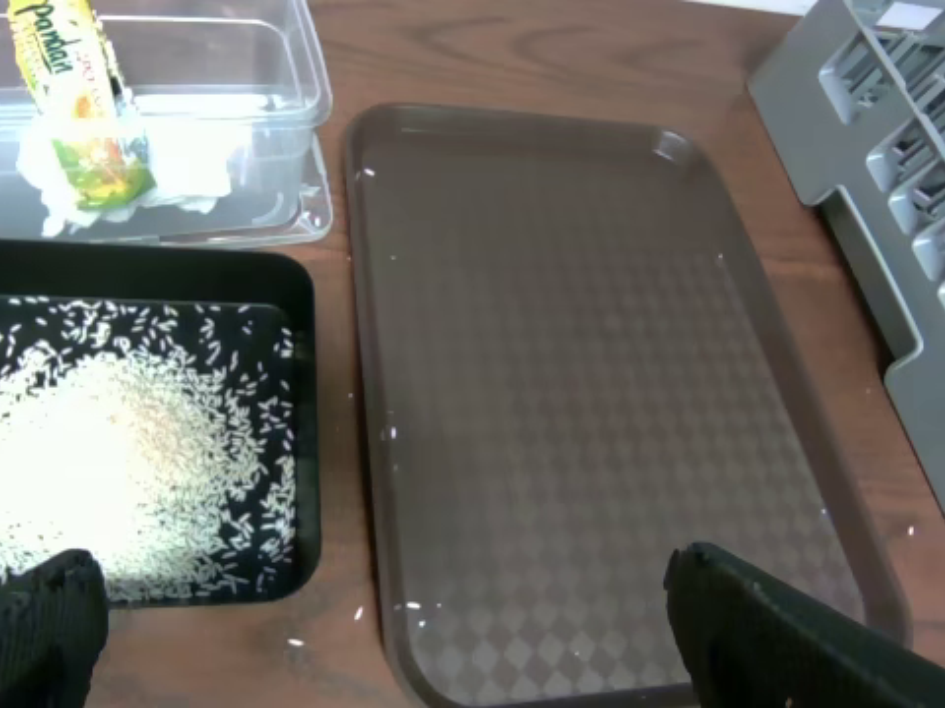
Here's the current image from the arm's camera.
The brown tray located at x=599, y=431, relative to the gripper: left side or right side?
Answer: Right
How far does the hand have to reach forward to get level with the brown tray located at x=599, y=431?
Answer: 25.7 cm
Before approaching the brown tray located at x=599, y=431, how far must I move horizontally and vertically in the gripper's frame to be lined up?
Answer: 13.2 cm to the right, 14.0 cm down
